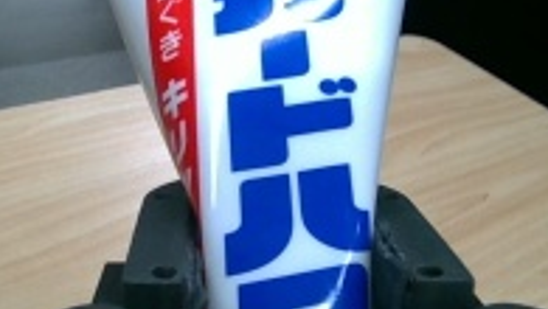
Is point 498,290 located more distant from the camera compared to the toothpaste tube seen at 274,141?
yes
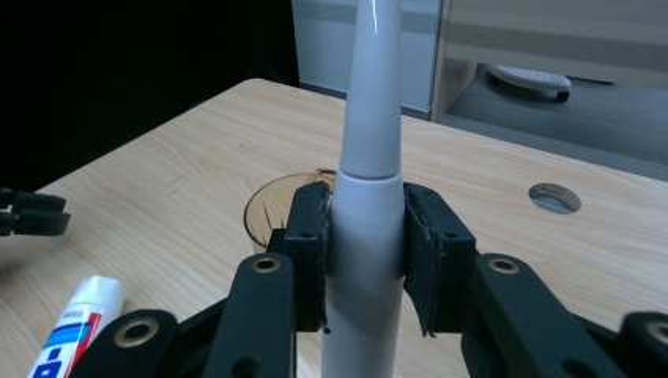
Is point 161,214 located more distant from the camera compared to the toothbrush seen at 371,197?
yes
